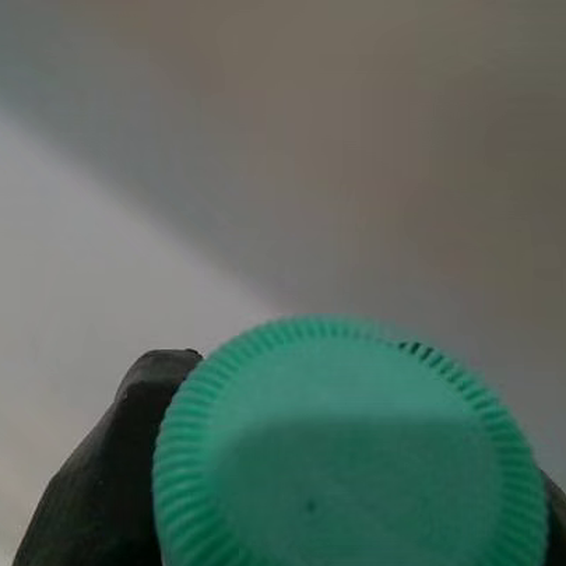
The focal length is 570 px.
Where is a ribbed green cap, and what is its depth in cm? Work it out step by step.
Location: (352, 503)
Edges: (154, 494), (544, 494)
Span in the image = 544 - 154 = 390 px
Actual span ~ 4.2 cm
Distance = focal length * actual span / span in the image = 570 * 4.2 / 390 = 6.1 cm
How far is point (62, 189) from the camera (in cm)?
16.4
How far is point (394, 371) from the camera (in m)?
0.064
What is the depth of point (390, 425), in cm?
6.0
